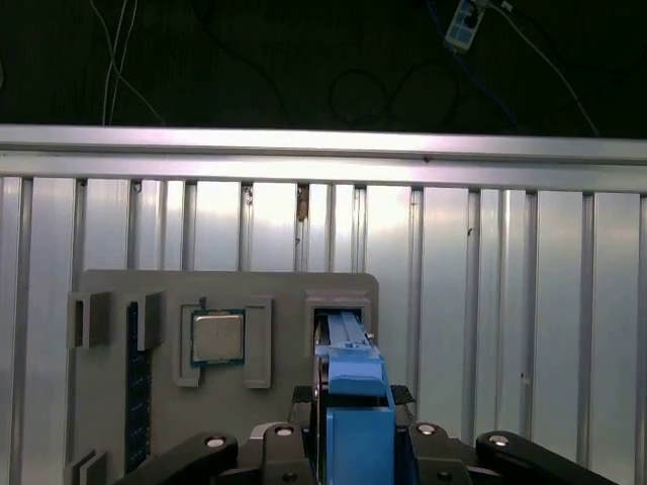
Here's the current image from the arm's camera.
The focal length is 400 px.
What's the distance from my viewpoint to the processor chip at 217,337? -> 10.3 inches.
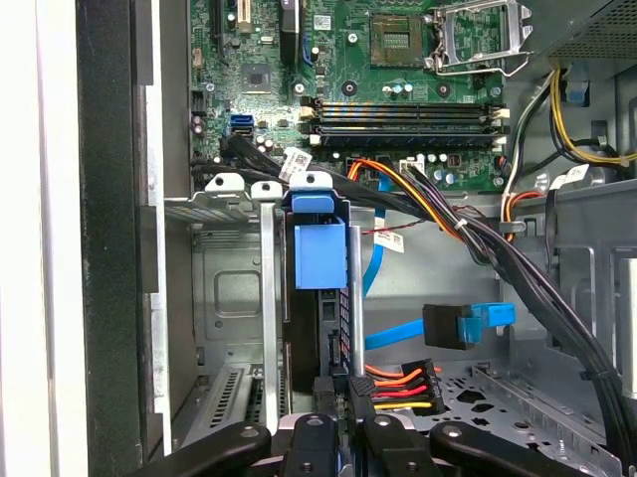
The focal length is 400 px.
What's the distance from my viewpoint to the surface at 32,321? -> 11.9 inches.
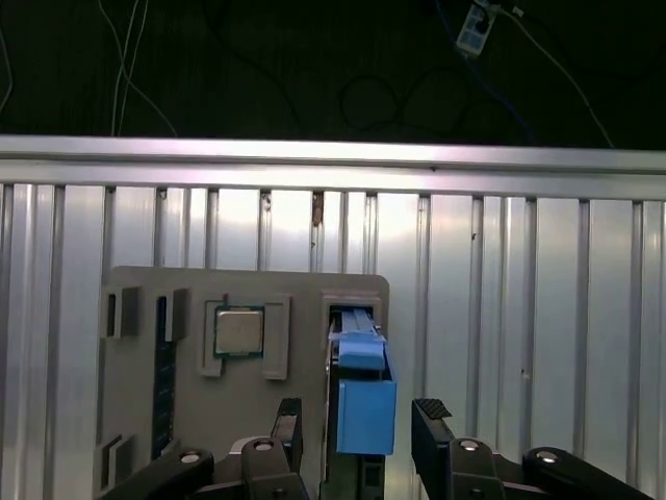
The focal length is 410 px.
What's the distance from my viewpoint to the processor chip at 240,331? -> 11.5 inches.
